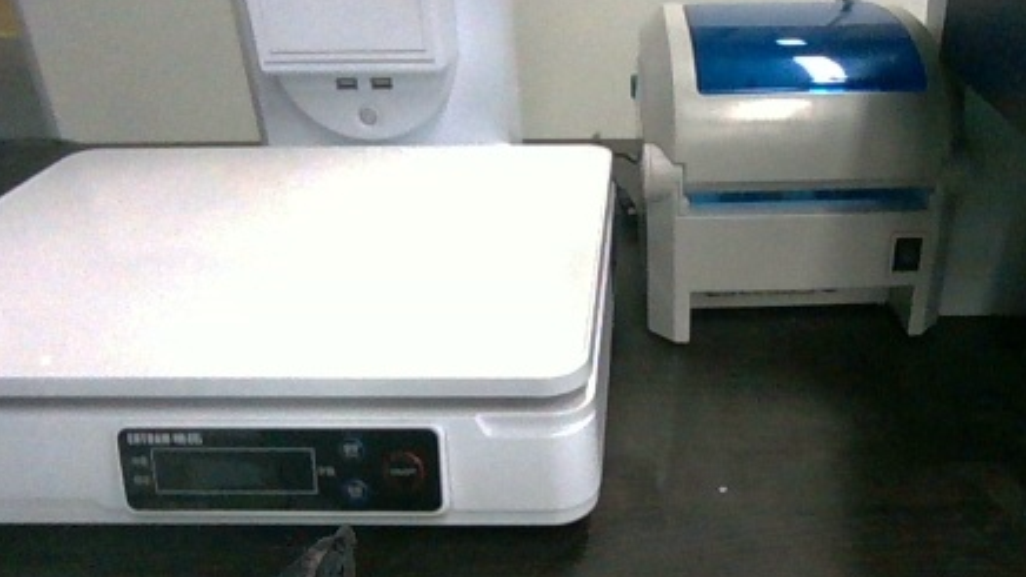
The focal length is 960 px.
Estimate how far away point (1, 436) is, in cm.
38.0
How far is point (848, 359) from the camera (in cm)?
54.7
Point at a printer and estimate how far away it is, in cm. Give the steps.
Position in the image: (796, 121)
Edge pixels: (643, 174), (947, 164)
Apparent span = sqrt((947 - 643)^2 + (174 - 164)^2) = 304 px
Real span ≈ 16.2 cm
Depth = focal length * real span / apparent span = 960 * 16.2 / 304 = 51.2 cm
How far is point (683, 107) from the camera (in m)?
0.50
